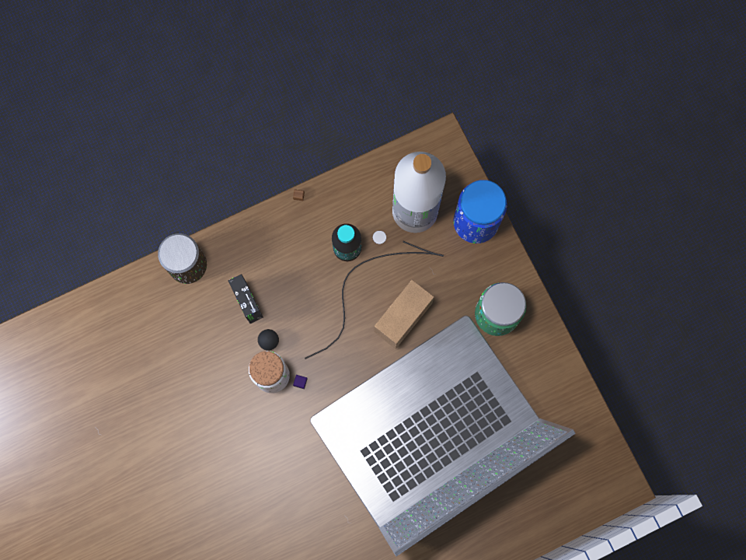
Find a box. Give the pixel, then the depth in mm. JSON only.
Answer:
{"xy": [245, 299], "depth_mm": 2026}

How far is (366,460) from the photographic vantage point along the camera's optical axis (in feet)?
6.683

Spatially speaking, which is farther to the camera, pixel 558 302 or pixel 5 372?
pixel 558 302

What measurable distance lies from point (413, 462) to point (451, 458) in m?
0.069

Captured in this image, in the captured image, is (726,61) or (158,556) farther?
(726,61)

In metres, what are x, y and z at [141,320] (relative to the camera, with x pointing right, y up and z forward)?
(-0.436, -0.077, 2.100)

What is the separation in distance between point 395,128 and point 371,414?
1.109 meters

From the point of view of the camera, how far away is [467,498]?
1829 millimetres

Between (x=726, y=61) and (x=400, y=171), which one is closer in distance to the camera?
(x=400, y=171)

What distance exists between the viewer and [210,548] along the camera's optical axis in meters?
2.019

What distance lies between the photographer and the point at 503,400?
2.060m

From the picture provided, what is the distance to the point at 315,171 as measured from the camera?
2928 millimetres

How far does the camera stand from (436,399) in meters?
2.060

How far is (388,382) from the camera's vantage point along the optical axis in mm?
2066

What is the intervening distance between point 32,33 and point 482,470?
72.07 inches

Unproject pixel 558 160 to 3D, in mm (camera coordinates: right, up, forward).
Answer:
(489, 315, 2935)

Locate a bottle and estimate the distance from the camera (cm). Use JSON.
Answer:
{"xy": [346, 242], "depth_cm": 201.8}

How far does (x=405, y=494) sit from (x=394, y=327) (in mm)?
304

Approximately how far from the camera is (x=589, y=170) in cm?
292.9
